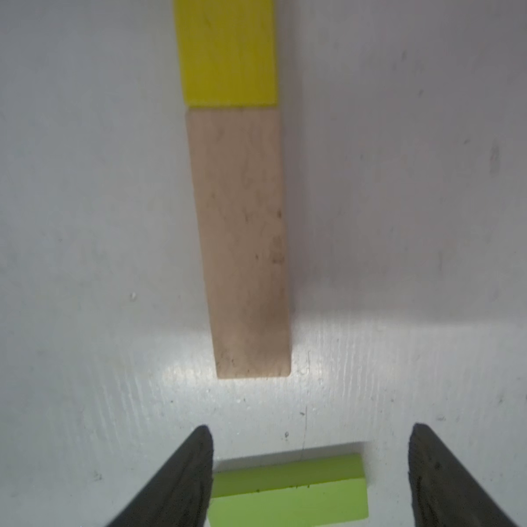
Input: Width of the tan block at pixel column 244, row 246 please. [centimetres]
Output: 2.9 cm
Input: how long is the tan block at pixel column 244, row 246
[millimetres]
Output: 88 mm
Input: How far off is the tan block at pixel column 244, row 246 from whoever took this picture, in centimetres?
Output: 10.1 cm
